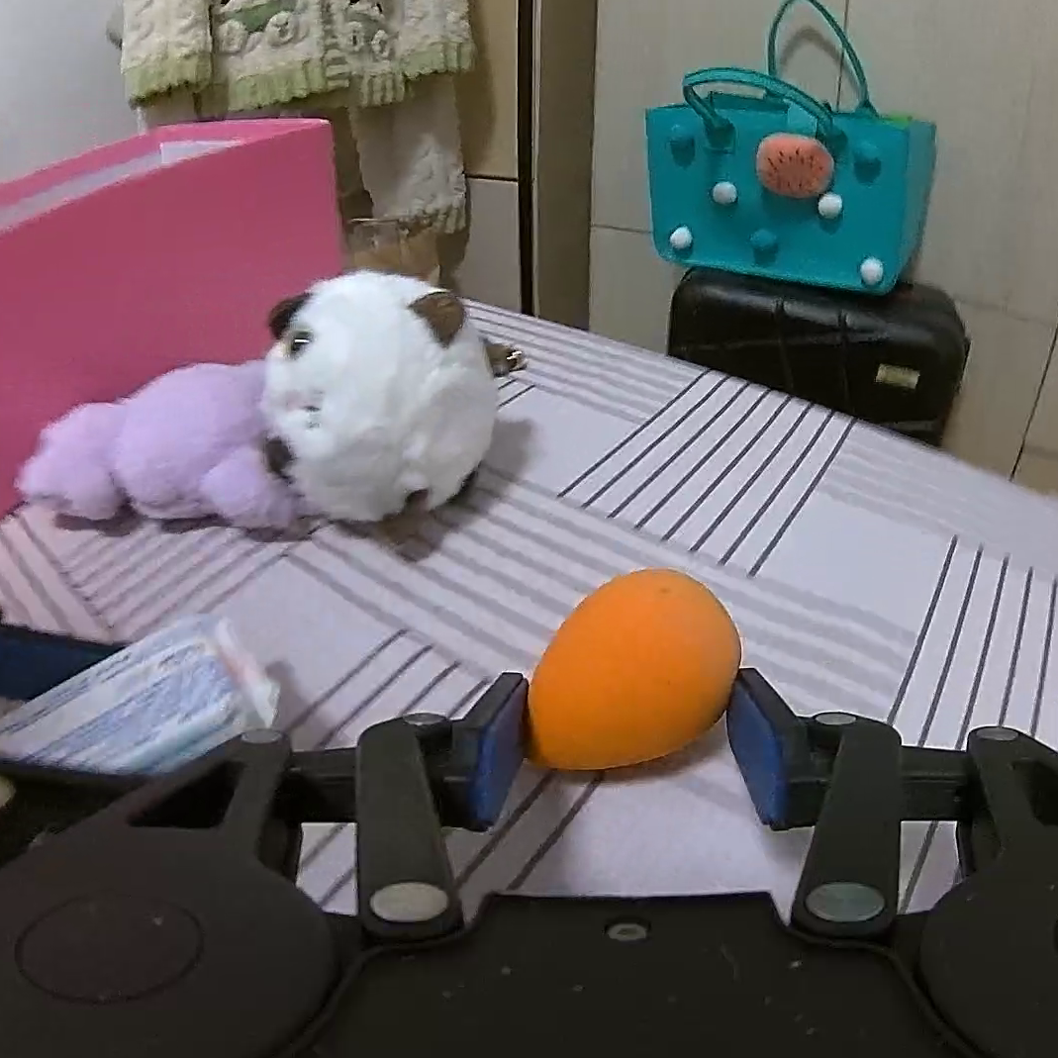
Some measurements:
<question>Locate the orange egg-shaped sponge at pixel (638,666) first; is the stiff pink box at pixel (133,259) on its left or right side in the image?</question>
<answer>left</answer>
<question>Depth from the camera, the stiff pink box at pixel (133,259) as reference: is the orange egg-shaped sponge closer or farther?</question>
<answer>closer</answer>
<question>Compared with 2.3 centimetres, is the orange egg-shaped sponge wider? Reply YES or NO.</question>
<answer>YES</answer>
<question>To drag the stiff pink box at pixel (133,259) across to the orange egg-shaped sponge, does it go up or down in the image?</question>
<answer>down</answer>
